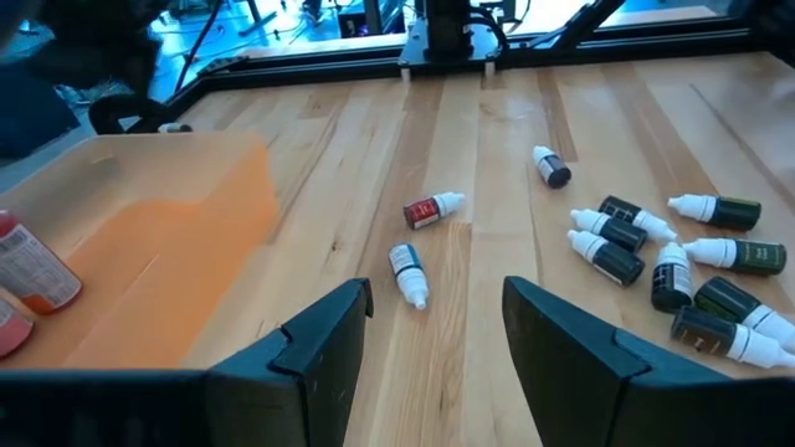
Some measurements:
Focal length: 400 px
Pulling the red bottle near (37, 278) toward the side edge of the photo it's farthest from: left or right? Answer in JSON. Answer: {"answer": "right"}
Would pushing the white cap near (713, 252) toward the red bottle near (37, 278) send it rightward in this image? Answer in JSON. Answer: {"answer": "no"}
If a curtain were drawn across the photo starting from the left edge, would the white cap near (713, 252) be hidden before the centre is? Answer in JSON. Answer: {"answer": "no"}
